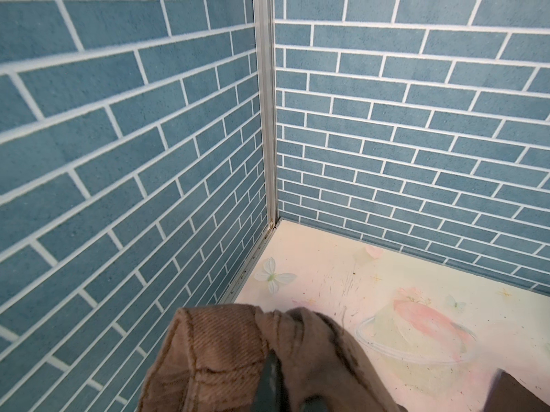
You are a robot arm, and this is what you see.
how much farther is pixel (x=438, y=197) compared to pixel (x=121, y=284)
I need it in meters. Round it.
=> Approx. 0.23 m.
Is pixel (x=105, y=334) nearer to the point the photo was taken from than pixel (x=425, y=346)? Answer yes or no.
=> Yes.
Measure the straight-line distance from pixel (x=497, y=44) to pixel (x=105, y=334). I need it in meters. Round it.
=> Approx. 0.75 m.
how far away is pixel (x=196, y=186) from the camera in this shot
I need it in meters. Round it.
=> Approx. 0.44 m.
